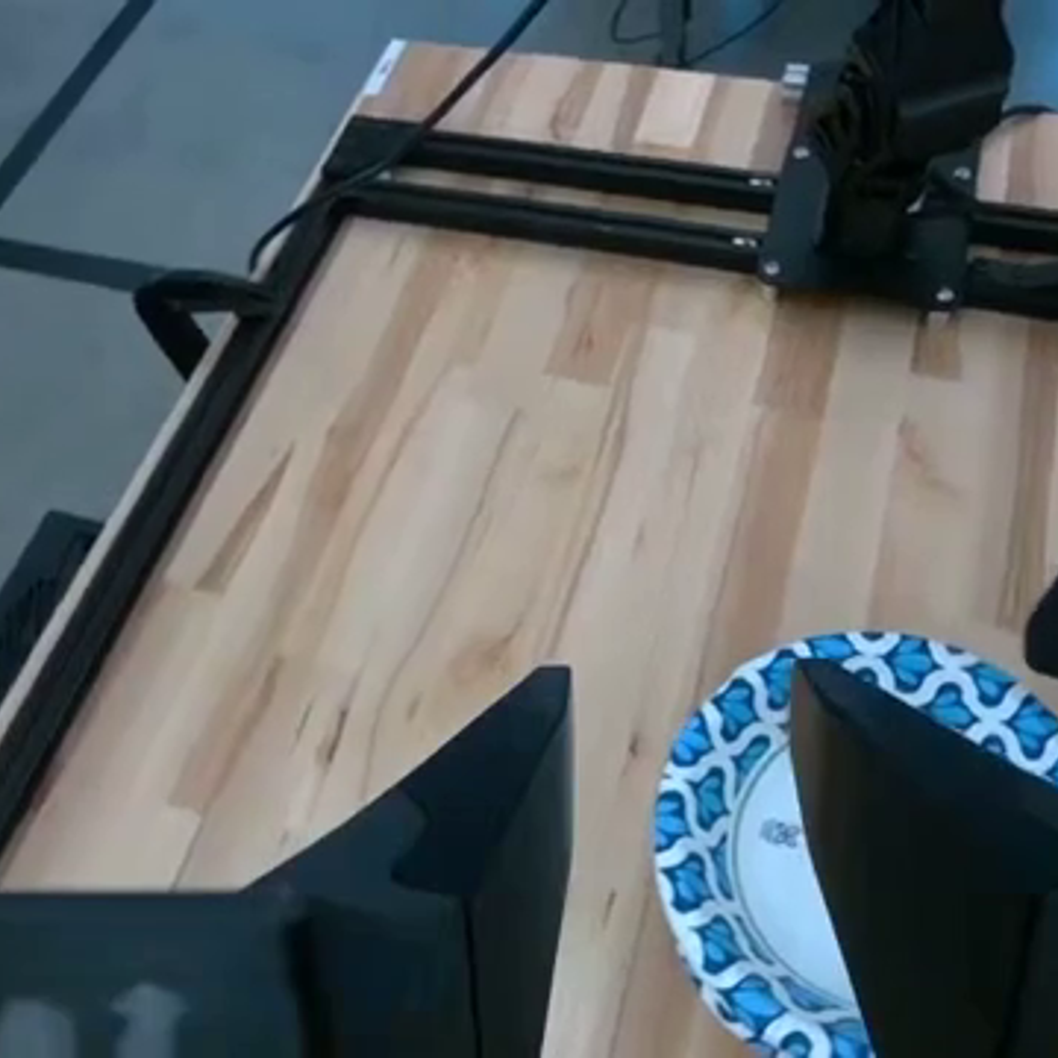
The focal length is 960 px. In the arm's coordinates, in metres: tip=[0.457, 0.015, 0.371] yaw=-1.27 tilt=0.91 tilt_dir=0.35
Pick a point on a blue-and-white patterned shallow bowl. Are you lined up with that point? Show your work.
Blue-and-white patterned shallow bowl: pixel (739, 886)
Going straight down, the gripper lands at: (665, 1018)
Offset right in the image ≈ 0.034 m
Offset up in the image ≈ 0.048 m
Image right, in the arm's axes = (cos(yaw), sin(yaw)) = (cos(-1.27), sin(-1.27)) = (0.296, -0.955)
Image up, in the arm's axes = (-sin(yaw), cos(yaw)) = (0.955, 0.296)
Move = offset right * image right + offset up * image up = 0.034 * (0.296, -0.955) + 0.048 * (0.955, 0.296) = (0.056, -0.018) m
New position = tip + move = (0.457, 0.015) + (0.056, -0.018) = (0.513, -0.003) m
Distance to move = sqrt(0.056^2 + (-0.018)^2) = 0.059 m
Lined up (within 0.02 m)? 0.059 >= 0.02, so no
